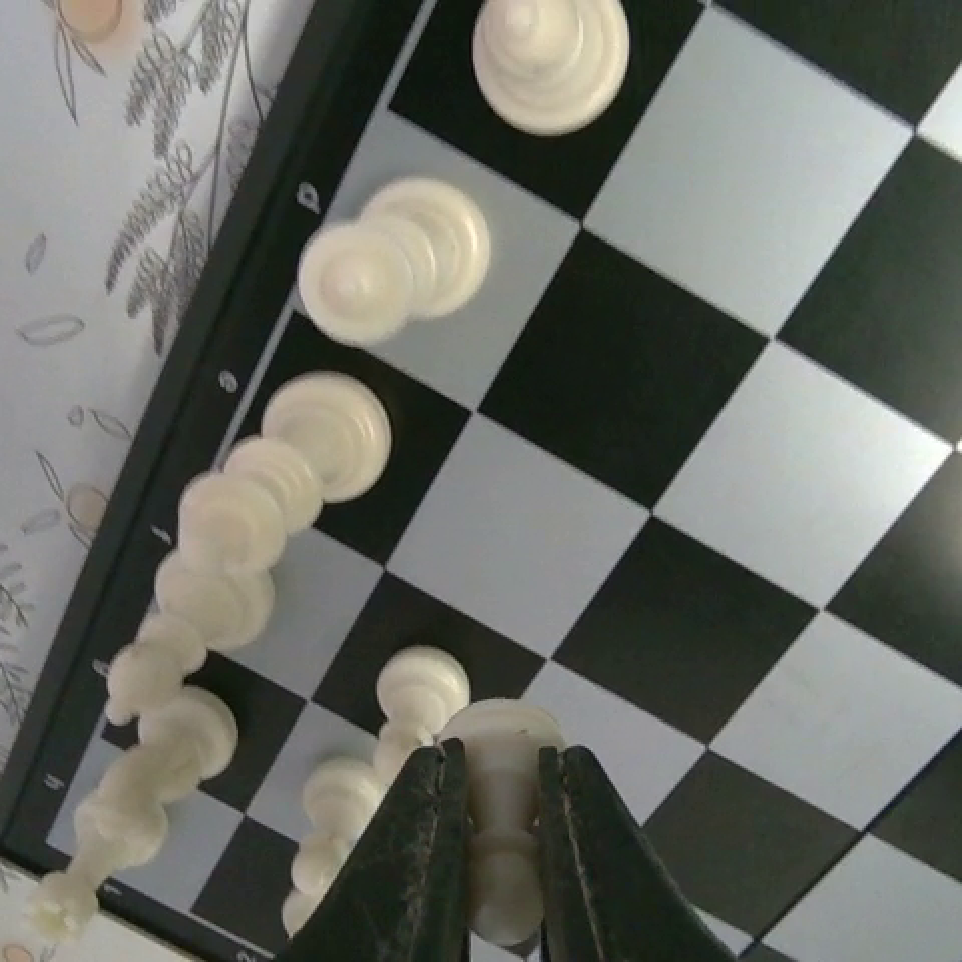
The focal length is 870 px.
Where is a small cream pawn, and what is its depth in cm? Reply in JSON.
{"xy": [323, 415], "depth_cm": 12.6}
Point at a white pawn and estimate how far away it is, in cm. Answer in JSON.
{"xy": [389, 265], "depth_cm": 8.8}
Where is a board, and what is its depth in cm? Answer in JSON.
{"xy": [844, 502], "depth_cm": 13.1}
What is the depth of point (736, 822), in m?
0.154
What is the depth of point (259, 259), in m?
0.130
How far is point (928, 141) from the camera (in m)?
0.113
